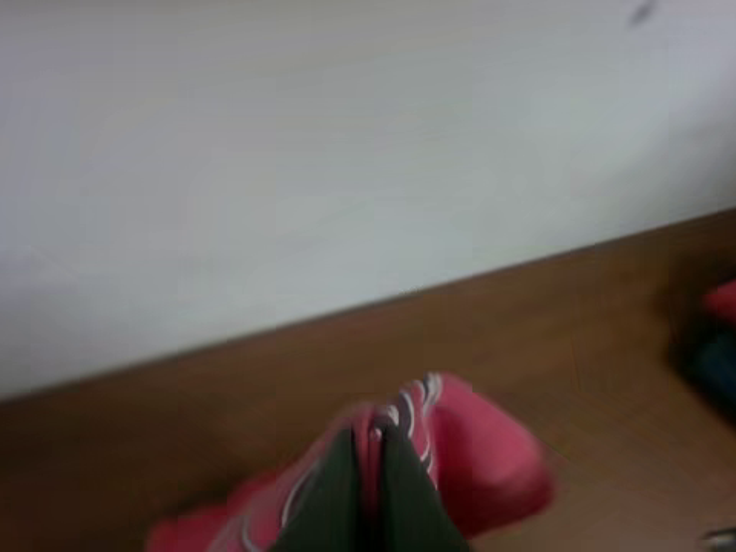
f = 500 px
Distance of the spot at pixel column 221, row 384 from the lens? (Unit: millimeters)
517 millimeters

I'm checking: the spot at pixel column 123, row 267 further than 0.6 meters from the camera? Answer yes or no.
no

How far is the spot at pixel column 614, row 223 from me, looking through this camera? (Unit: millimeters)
684 millimeters

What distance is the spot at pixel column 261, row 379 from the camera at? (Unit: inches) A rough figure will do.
21 inches

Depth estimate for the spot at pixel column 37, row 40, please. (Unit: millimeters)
275 millimeters

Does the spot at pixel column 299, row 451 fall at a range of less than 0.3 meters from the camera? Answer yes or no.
no

